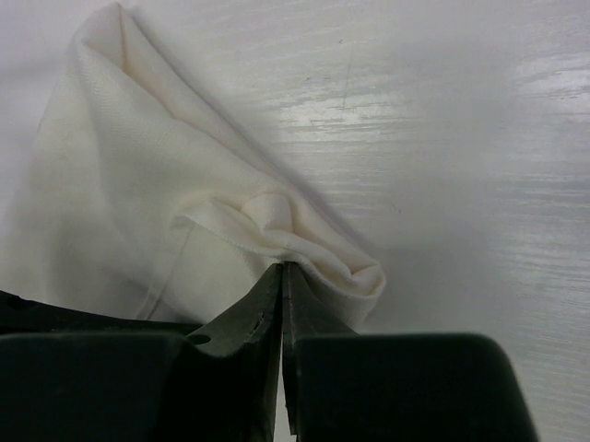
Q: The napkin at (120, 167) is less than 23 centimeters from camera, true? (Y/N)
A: Y
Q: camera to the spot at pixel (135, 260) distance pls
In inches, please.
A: roughly 7.2 inches
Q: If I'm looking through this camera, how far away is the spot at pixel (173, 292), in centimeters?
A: roughly 17.8 centimeters
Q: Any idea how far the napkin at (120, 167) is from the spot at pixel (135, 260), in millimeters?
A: roughly 48 millimeters
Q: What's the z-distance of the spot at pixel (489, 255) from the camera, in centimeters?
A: roughly 12.4 centimeters
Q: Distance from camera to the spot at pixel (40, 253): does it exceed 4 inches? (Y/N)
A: Y
